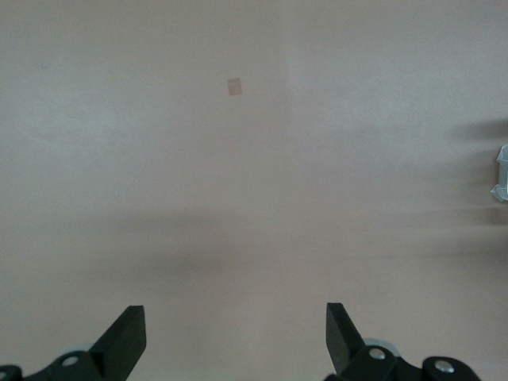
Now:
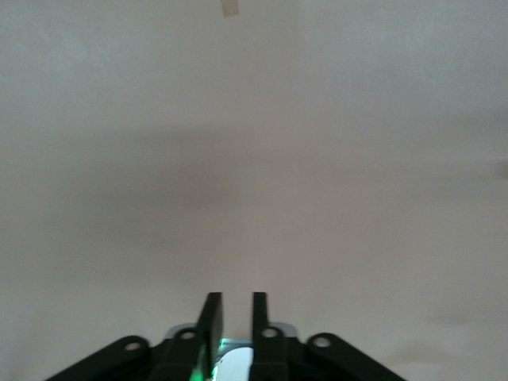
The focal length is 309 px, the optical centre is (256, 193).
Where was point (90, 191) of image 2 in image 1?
[103, 238]
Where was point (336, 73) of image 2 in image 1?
[319, 138]
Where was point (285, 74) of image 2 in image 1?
[278, 138]
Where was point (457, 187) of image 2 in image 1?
[431, 234]
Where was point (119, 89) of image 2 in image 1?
[140, 149]
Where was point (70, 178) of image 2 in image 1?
[86, 226]
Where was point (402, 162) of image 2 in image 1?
[380, 211]
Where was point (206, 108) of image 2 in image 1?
[212, 165]
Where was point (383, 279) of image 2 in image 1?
[375, 325]
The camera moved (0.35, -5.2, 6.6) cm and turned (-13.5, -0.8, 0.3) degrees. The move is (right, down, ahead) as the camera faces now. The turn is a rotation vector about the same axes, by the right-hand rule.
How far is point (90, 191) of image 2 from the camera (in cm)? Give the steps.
Match in image 1: (103, 238)
Lens distortion: small
Without the rotation = (103, 238) rotated by (13.5, 0.8, -0.3) degrees = (109, 166)
Disparity in y = 166 − 191 = -25 px
Pixels from centre = 166 − 193 = -27 px
Depth = (focal length × move down − pixels from centre × move ahead) ÷ disparity = (309 × (-5.2) − (-27) × 6.6) ÷ (-25) = (-1606.8 − (-178.2)) ÷ (-25) = -1428.6 ÷ (-25) = 57.1 cm
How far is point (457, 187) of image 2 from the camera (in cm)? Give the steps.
Match in image 1: (431, 234)
Lens distortion: small
Without the rotation = (431, 234) rotated by (13.5, 0.8, -0.3) degrees = (436, 160)
Disparity in y = 160 − 187 = -27 px
Pixels from centre = 160 − 193 = -33 px
Depth = (focal length × move down − pixels from centre × move ahead) ÷ disparity = (309 × (-5.2) − (-33) × 6.6) ÷ (-27) = (-1606.8 − (-217.8)) ÷ (-27) = -1389 ÷ (-27) = 51.4 cm
